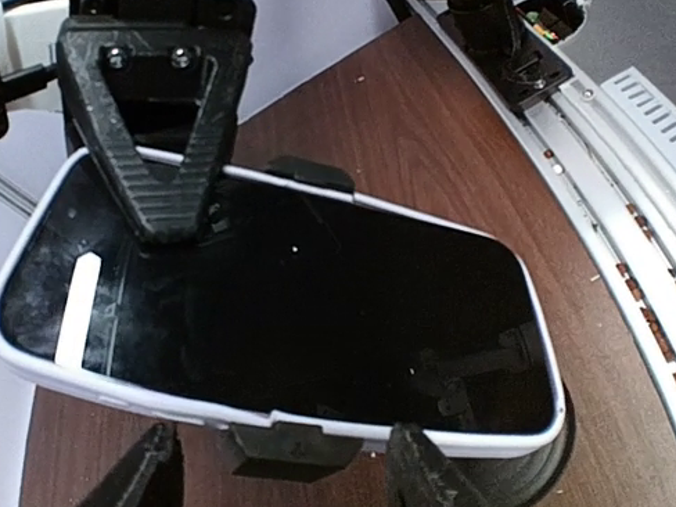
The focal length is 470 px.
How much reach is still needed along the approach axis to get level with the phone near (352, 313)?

28 mm in the pointing direction.

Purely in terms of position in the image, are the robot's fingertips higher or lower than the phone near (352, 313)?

The robot's fingertips are lower in the image.

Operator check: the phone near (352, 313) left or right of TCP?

From what I can see, right.

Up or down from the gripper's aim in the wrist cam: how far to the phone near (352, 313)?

Approximately 17 mm up.

